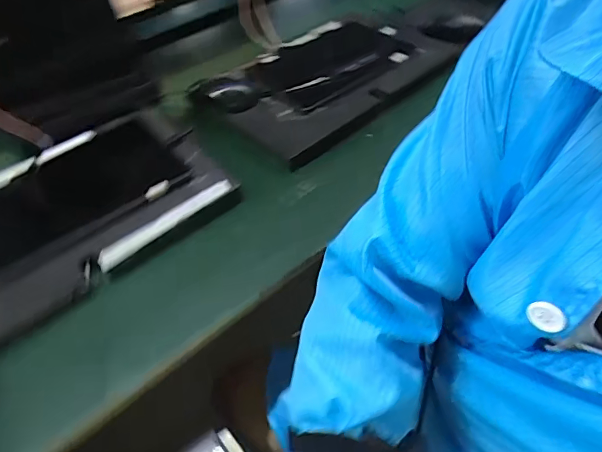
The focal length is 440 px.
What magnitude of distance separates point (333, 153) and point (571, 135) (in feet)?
1.274

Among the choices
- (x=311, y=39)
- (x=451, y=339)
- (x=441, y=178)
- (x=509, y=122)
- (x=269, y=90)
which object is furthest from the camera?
(x=311, y=39)

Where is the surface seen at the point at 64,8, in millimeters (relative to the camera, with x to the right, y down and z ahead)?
(-414, -380, 764)

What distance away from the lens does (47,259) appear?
19.04 inches

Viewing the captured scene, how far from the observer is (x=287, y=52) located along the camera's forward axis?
2.466ft

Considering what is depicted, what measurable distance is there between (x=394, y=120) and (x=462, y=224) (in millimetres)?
347

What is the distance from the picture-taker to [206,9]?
94.0 centimetres

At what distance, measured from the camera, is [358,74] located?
0.671 metres

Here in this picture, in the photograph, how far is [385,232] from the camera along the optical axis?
13.73 inches

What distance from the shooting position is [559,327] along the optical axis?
24.4cm

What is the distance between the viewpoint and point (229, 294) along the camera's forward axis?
0.537 m

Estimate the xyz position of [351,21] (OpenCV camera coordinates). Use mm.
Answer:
(93, -377, 807)

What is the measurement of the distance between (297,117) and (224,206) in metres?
0.187

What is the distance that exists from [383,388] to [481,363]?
94mm

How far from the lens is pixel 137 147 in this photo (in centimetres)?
65.9

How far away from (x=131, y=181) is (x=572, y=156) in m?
0.630

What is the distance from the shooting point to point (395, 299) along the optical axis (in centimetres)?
37.2

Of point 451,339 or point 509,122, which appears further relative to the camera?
point 451,339

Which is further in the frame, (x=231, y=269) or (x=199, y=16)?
(x=199, y=16)

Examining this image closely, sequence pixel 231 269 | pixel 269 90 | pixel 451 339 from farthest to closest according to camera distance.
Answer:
pixel 269 90 > pixel 231 269 > pixel 451 339

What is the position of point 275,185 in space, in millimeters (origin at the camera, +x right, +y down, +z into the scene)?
(-34, -53, 569)

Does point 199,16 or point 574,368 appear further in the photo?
point 199,16

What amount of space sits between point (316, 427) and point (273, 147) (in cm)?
38.2
